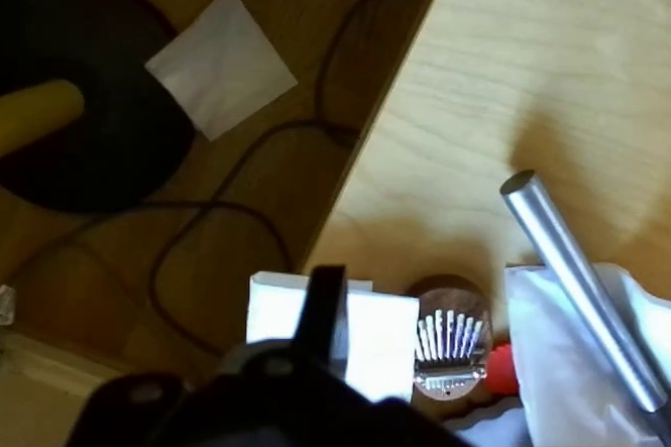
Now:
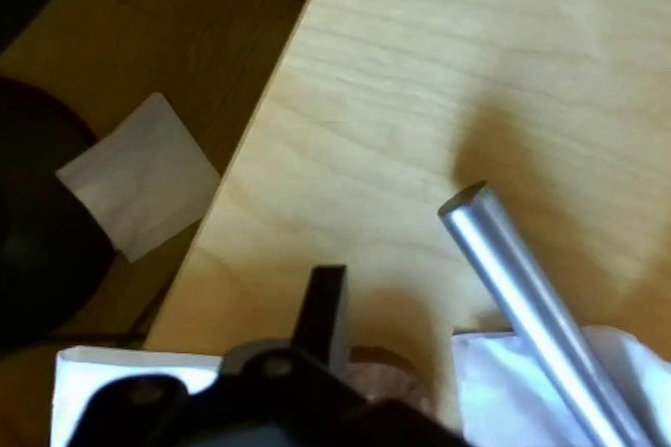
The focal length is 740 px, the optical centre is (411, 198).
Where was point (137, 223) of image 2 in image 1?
[215, 106]
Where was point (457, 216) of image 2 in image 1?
[513, 196]
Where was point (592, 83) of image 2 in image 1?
[613, 96]
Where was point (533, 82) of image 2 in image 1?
[570, 96]
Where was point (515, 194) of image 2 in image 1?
[552, 175]
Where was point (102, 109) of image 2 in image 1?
[178, 1]
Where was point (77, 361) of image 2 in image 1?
[262, 284]
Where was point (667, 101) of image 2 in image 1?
[667, 108]
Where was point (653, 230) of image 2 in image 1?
[649, 198]
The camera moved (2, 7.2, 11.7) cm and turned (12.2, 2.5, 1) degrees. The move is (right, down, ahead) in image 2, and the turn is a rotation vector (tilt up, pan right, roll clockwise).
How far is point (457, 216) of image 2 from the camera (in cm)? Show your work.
Same point in image 1: (513, 196)
Lens distortion: small
Corrected for the turn = (513, 196) rotated by (-12.2, -2.5, -1) degrees = (483, 354)
Parallax in y = 354 - 216 = 138 px
Pixels from centre = 354 - 198 = 156 px
Depth = (focal length × move down - pixels from centre × move ahead) / parallax = (740 × 7.2 - 156 × 11.7) / 138 = (5328 - 1825.2) / 138 = 3502.8 / 138 = 25.4 cm
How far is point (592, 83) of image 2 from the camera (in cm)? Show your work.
Same point in image 1: (613, 96)
Lens distortion: small
Corrected for the turn = (613, 96) rotated by (-12.2, -2.5, -1) degrees = (577, 251)
Parallax in y = 251 - 83 = 168 px
Pixels from centre = 251 - 198 = 53 px
Depth = (focal length × move down - pixels from centre × move ahead) / parallax = (740 × 7.2 - 53 × 11.7) / 168 = (5328 - 620.1) / 168 = 4707.9 / 168 = 28.0 cm
